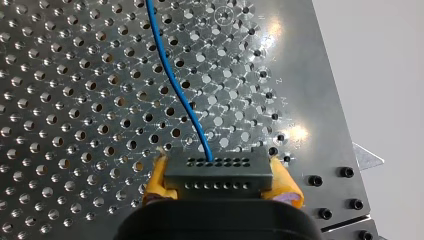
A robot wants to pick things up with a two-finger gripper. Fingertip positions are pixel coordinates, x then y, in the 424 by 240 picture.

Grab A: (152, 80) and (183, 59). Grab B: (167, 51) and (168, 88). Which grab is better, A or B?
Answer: A

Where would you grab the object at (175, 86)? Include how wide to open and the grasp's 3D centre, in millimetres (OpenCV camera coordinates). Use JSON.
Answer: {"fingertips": [[150, 82], [189, 65]], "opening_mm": 26, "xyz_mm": [-27, -34, 188]}

